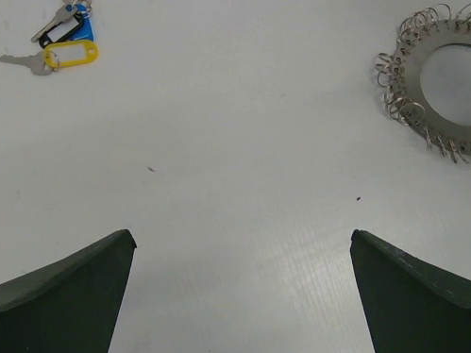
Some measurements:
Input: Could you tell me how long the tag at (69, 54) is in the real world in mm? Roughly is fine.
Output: It's about 49 millimeters long.
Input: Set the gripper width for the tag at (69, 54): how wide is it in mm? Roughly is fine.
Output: 22 millimeters wide.
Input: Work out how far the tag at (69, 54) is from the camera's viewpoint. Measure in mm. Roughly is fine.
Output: It's about 338 millimeters away.
